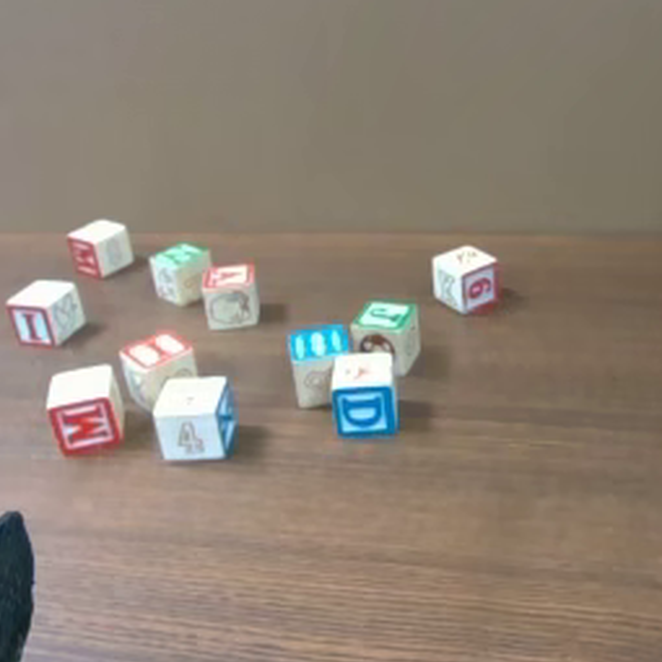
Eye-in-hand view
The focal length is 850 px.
[request] what depth is the red-faced cube located at (86, 406) at
[A] 1542mm
[B] 795mm
[C] 212mm
[D] 410mm
[reply] [D] 410mm
[request] Please work out how wide the red-faced cube located at (86, 406) is.
[A] 33mm
[B] 62mm
[reply] [A] 33mm
